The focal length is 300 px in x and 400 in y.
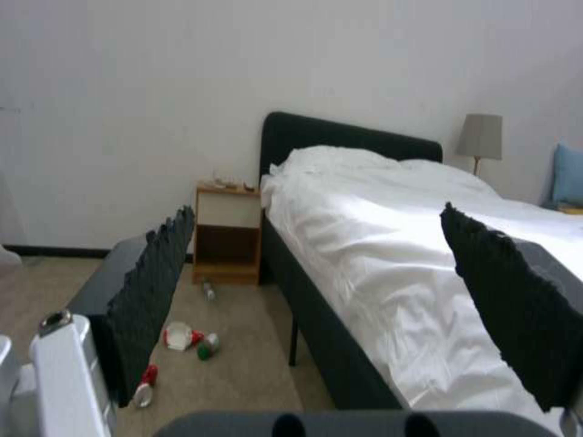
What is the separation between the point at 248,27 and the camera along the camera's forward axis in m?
1.90

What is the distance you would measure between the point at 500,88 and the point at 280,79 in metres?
1.86

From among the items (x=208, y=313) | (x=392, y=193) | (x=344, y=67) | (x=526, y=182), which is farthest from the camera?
(x=526, y=182)

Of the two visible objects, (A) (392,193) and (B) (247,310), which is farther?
(B) (247,310)

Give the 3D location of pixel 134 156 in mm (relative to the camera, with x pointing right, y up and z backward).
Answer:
(-1007, 303, -1871)

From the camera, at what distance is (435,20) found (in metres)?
2.20

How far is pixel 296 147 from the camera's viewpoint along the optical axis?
2.09 metres

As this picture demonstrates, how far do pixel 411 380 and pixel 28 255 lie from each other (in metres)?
2.21

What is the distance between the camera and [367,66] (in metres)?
2.16

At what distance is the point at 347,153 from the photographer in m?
1.87

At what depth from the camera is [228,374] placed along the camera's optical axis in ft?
3.73

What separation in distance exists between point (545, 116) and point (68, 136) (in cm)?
370.4

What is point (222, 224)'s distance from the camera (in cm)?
175.7

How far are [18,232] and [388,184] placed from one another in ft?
7.15

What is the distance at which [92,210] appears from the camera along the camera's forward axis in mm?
1843

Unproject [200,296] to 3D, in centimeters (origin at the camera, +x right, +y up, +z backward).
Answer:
(-51.3, -32.1, -164.4)

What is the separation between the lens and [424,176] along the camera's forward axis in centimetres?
181.8

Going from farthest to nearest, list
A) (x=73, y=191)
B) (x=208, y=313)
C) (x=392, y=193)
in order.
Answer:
(x=73, y=191) → (x=208, y=313) → (x=392, y=193)

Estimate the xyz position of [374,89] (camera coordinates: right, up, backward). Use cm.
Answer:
(60.8, 73.1, -220.8)

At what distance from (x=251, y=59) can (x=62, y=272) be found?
4.853 feet

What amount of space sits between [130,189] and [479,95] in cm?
269.2

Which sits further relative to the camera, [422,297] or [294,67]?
[294,67]

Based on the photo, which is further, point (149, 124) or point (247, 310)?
point (149, 124)
